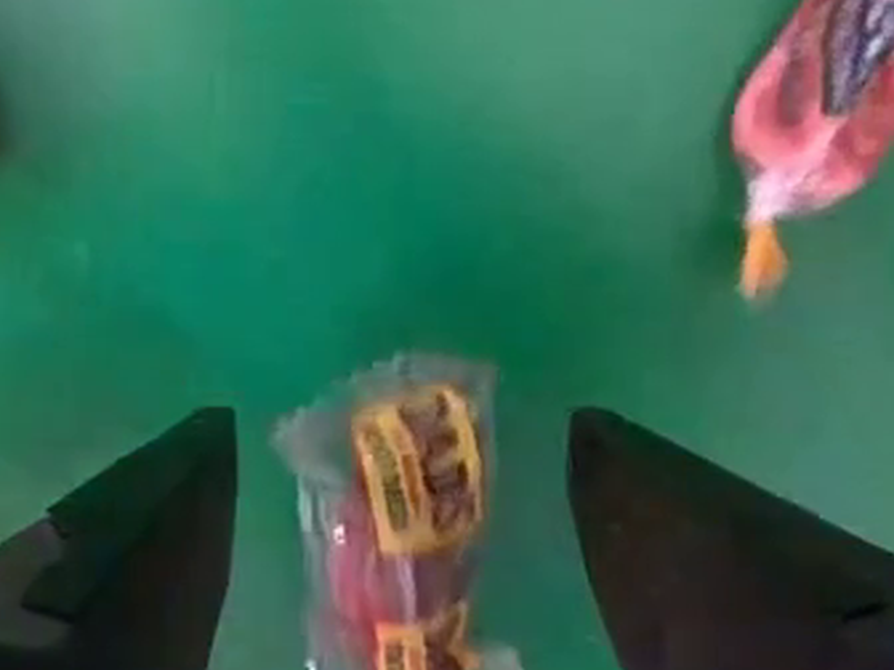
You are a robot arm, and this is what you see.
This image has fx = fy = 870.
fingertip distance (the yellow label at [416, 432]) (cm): 0.4
